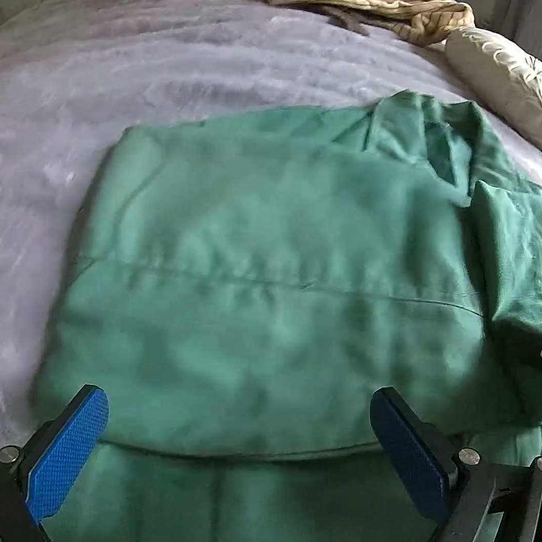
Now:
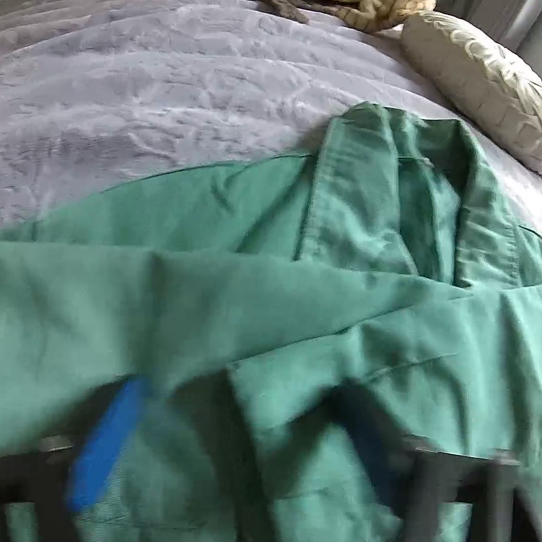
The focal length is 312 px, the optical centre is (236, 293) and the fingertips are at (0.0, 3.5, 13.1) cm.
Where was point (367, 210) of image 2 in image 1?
[405, 140]
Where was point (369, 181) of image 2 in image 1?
[405, 125]
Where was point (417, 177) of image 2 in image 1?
[439, 133]
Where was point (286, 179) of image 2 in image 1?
[356, 119]
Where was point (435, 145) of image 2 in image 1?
[455, 119]
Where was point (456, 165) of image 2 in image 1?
[469, 130]
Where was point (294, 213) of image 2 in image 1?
[361, 134]
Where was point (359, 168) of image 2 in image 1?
[399, 117]
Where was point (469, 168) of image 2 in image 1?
[478, 132]
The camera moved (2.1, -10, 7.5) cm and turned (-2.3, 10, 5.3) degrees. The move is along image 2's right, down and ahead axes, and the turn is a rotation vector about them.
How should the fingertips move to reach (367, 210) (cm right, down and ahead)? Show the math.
Same point in image 1: (405, 140)
Lens distortion: too large to triangulate
Depth ≈ 14.2 cm
Right of the camera ≈ 6.6 cm
Down from the camera ≈ -4.2 cm
Offset = (right, down, depth) − fingertips = (6.6, -4.2, 14.2) − (0.0, 3.5, 13.1) = (6.6, -7.7, 1.1) cm
Between the fingers? no
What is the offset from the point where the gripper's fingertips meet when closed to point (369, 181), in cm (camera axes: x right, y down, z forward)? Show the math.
Same point in image 1: (405, 125)
Lens distortion: too large to triangulate
Depth ≈ 14.3 cm
Right of the camera ≈ 6.8 cm
Down from the camera ≈ -5.8 cm
Offset = (right, down, depth) − fingertips = (6.8, -5.8, 14.3) − (0.0, 3.5, 13.1) = (6.8, -9.3, 1.2) cm
Between the fingers? no
